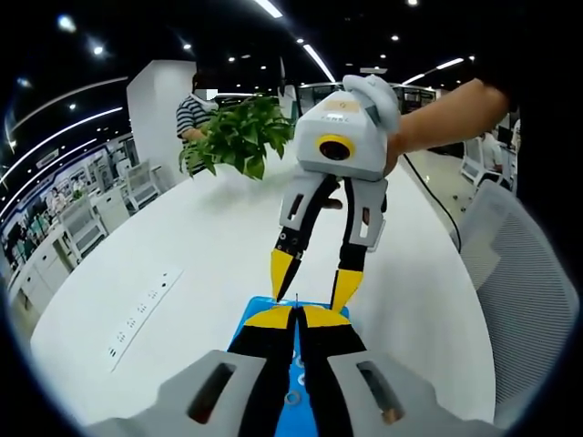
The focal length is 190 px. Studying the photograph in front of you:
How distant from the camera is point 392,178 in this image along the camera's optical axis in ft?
2.140

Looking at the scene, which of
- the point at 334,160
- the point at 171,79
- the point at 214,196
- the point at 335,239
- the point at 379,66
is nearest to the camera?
the point at 334,160

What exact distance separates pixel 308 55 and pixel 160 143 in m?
3.864

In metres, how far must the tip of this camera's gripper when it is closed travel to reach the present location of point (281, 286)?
0.055

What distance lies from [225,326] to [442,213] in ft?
7.953

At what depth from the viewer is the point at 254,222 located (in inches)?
19.47

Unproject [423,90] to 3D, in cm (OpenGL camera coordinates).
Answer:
(394.9, 399.6, -395.4)

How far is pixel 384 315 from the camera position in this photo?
0.229 m

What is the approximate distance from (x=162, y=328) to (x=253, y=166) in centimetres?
50.0

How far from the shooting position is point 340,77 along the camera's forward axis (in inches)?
175.35

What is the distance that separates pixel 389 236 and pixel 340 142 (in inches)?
12.62

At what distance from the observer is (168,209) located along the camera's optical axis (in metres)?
0.660

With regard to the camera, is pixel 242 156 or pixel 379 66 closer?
pixel 242 156

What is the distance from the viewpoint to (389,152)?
186 millimetres

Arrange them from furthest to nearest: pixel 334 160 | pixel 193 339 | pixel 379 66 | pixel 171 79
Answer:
pixel 379 66 > pixel 171 79 > pixel 193 339 > pixel 334 160

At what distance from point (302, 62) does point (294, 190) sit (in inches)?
212.14

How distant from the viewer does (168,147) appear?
92.74 inches

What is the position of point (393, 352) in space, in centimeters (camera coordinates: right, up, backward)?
(12.3, -16.9, -17.7)

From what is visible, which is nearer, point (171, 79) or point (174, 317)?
point (174, 317)

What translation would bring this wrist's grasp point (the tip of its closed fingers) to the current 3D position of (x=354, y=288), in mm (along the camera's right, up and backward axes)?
(46, 1, -33)

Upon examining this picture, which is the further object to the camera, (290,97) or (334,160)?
(290,97)

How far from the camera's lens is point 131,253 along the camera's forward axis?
1.380ft

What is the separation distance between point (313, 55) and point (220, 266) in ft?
16.046

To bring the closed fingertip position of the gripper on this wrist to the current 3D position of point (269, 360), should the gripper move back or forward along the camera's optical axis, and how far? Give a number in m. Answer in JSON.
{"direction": "back", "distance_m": 0.060}

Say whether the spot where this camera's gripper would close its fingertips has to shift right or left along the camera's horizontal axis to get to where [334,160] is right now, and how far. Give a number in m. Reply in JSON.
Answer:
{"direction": "right", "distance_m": 0.027}

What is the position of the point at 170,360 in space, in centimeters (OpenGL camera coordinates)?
(-18.5, -20.9, -18.0)

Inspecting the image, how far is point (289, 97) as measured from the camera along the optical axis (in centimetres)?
175.2
